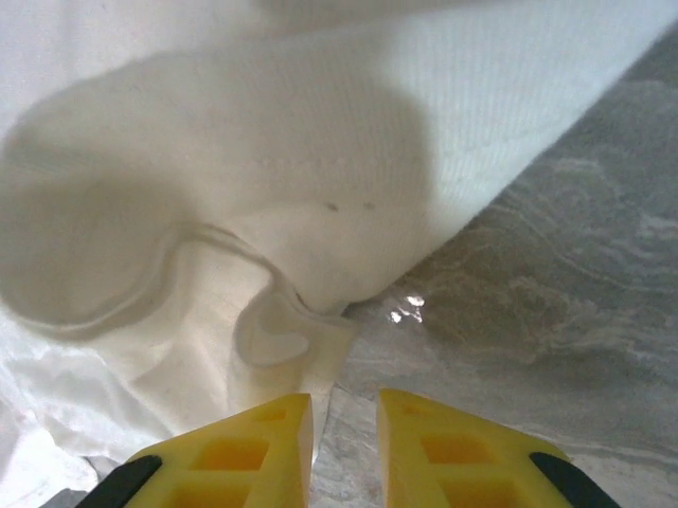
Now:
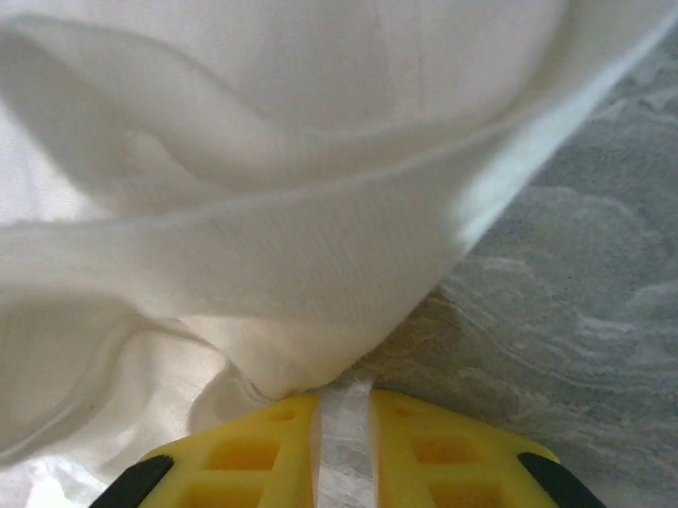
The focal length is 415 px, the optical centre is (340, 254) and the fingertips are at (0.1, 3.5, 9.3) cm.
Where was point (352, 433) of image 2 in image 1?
[384, 355]
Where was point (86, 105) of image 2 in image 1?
out of view
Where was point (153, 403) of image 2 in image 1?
[186, 323]
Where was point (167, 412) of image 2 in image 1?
[200, 332]
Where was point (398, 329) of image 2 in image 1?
[453, 240]
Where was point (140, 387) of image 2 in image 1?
[182, 300]
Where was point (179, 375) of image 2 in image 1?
[219, 292]
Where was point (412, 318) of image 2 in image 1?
[471, 226]
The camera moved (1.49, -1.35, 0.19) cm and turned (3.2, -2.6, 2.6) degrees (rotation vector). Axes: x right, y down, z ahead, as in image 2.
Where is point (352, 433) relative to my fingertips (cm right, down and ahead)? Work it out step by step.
Same point in image 1: (384, 355)
Lens distortion: small
Without the rotation = (384, 355) rotated by (-3.2, 2.6, -2.6) degrees = (409, 378)
Parallax in x = 409 − 352 = 57 px
Pixels from centre = 409 − 340 = 69 px
Depth = (focal length × move right − pixels from centre × move ahead) ÷ parallax = (415 × 1.49 − 69 × 0.19) ÷ 57 = (618.35 − 13.11) ÷ 57 = 605.24 ÷ 57 = 10.6 cm
Right of the camera = (x − centre x) × depth ÷ focal length = (352 − 340) × 10.6 ÷ 415 = 0.3 cm
Down from the camera = (y − centre y) × depth ÷ focal length = (433 − 254) × 10.6 ÷ 415 = 4.6 cm
From the fingertips = (right, down, depth) − fingertips = (0.3, 4.6, 10.6) − (0.1, 3.5, 9.3) = (0.2, 1.1, 1.3) cm
Between the fingers? maybe
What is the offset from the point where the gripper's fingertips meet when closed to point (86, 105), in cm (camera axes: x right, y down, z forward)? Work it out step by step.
Same point in image 1: out of view, so can't triangulate
Estimated depth ≈ 7.7 cm
Right of the camera = (x − centre x) × depth ÷ focal length = (86 − 340) × 7.7 ÷ 415 = -4.7 cm
Down from the camera = (y − centre y) × depth ÷ focal length = (105 − 254) × 7.7 ÷ 415 = -2.8 cm
From the fingertips = (right, down, depth) − fingertips = (-4.7, -2.8, 7.7) − (0.1, 3.5, 9.3) = (-4.8, -6.3, -1.6) cm
Between the fingers? no
